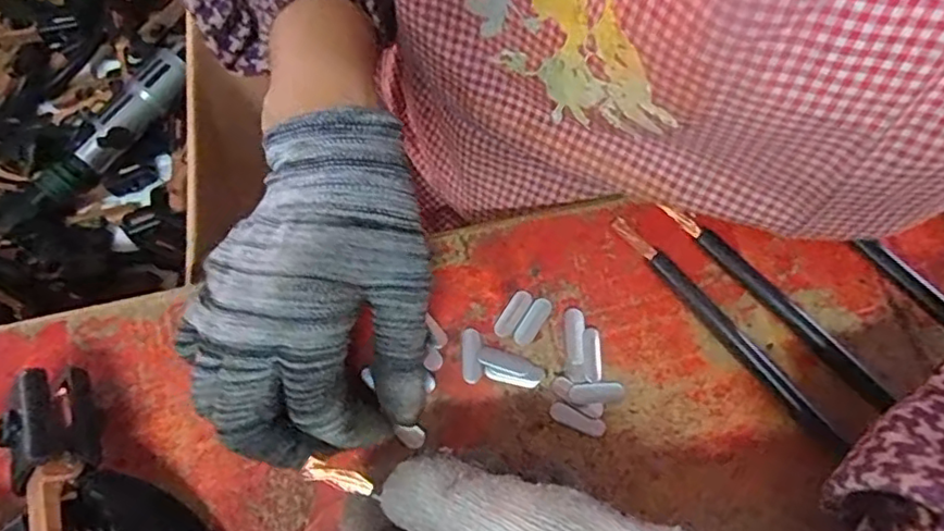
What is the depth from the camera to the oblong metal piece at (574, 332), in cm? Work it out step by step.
Edges: (574, 307), (574, 365)
Physical span across the view ~ 2.4 cm
Span in the image = 365 - 307 = 58 px
Focal length ~ 640 px
Distance from the camera = focal length * physical span / span in the image = 640 * 2.4 / 58 = 26.5 cm
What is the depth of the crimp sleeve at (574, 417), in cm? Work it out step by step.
Edges: (549, 408), (604, 432)
Physical span across the view ~ 2.4 cm
Span in the image = sqrt((604 - 549)**2 + (432 - 408)**2) = 60 px
Distance from the camera = focal length * physical span / span in the image = 640 * 2.4 / 60 = 25.6 cm
